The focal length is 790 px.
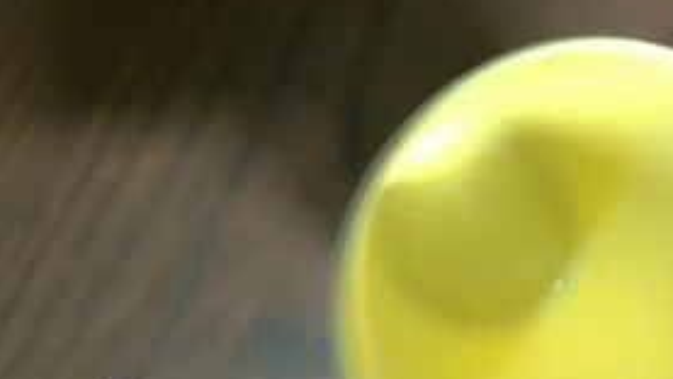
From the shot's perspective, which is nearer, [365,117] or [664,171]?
[664,171]

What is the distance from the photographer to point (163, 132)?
193mm

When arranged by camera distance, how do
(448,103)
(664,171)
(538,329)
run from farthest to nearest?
(538,329)
(664,171)
(448,103)

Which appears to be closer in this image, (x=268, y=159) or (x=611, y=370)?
(x=611, y=370)

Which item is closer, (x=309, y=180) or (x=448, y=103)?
(x=448, y=103)

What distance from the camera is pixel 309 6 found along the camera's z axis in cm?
19.1

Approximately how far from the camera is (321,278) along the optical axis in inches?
7.74

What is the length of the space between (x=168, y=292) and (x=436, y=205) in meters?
0.069

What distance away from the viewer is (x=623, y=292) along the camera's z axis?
0.171 m

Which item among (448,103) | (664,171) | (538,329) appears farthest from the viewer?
(538,329)

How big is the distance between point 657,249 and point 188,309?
0.110 m

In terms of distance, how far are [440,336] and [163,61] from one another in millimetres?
93

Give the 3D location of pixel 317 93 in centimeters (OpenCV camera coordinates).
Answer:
(-0.4, -2.3, 19.3)

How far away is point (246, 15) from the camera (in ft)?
0.627

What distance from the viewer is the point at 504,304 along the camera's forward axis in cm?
19.3

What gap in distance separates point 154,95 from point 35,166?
1.31 inches

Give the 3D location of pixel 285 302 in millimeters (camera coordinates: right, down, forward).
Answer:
(-12, 28, 197)

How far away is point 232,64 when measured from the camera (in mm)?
192

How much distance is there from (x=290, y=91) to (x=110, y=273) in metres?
0.062

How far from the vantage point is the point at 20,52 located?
19.1 centimetres

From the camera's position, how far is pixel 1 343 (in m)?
0.197

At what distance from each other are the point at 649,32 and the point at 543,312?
0.075 meters

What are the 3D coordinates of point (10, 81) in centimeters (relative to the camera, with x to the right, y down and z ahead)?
(-7.8, -2.6, 19.2)
